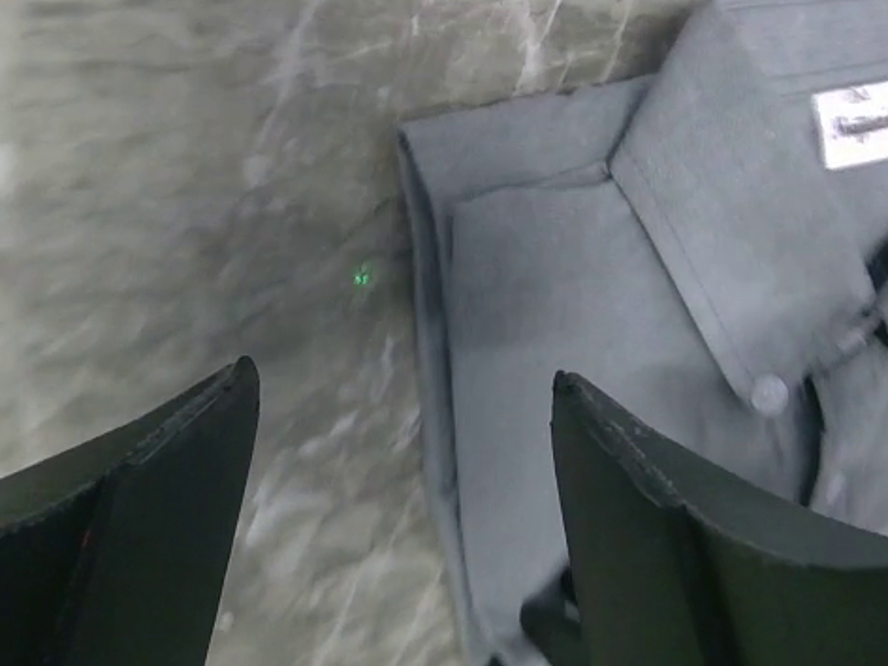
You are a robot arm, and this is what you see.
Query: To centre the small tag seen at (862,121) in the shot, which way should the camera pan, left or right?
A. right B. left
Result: A. right
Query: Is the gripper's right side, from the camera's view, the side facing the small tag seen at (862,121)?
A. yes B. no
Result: A. yes
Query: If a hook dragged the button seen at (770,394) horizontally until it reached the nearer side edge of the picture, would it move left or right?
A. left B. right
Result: B. right
